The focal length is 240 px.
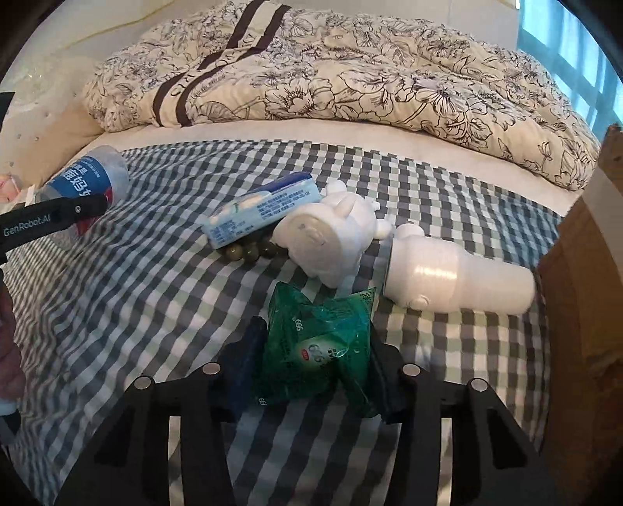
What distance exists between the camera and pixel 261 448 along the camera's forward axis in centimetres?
8.9

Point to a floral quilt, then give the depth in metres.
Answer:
(351,74), 0.274 metres

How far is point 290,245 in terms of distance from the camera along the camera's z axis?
0.453ft

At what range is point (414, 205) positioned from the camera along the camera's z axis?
184 mm

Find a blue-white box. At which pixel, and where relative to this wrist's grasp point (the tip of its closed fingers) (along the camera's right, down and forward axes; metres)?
(265, 210), offset (-0.028, -0.066, 0.008)

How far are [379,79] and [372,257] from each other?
288mm

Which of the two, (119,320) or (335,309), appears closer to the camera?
(335,309)

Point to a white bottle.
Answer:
(459, 276)

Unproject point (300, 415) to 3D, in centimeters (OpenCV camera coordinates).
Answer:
(-0.5, 7.5, 10.0)

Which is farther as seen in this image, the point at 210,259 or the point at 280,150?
the point at 280,150

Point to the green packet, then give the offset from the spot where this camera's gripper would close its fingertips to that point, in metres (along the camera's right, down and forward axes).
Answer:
[319,346], offset (0.002, -0.004, -0.040)

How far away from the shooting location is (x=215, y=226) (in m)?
0.14

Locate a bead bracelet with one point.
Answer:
[249, 251]

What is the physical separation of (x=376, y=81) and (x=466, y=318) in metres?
0.33

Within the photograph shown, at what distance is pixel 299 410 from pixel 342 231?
3.65 inches

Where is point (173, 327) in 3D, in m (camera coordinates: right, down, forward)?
(-0.085, 0.041, 0.128)

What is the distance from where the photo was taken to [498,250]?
0.494ft

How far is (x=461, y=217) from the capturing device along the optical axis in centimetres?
17.3

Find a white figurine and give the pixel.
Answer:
(331, 241)

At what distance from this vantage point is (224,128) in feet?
1.08

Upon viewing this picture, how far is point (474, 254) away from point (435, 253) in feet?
0.22

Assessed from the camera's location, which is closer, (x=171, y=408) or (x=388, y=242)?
(x=171, y=408)

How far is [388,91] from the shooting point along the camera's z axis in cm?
26.3
